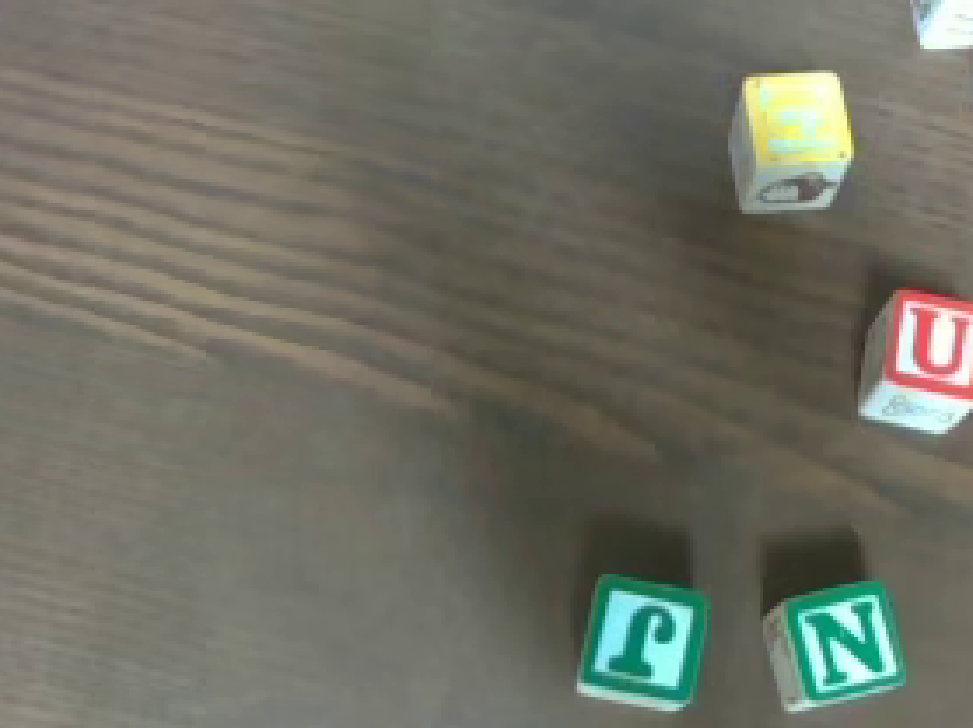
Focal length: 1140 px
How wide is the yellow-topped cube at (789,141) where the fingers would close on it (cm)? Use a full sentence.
For the yellow-topped cube at (789,141), the width is 3.6 centimetres.
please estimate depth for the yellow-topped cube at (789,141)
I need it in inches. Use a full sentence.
From the viewpoint of this photo, the yellow-topped cube at (789,141) is 13.6 inches away.
